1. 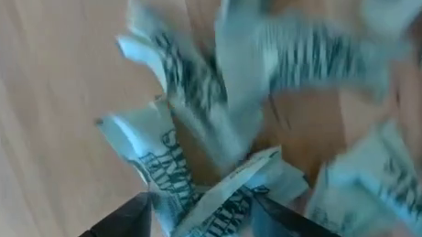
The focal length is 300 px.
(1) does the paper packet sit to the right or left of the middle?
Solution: left
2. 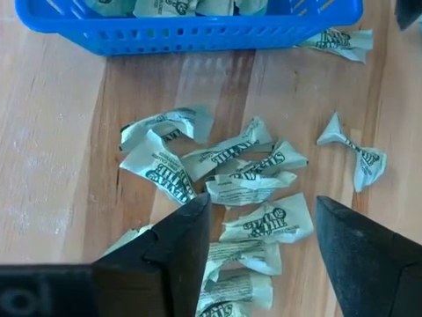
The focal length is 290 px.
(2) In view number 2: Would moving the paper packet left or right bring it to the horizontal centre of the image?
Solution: left
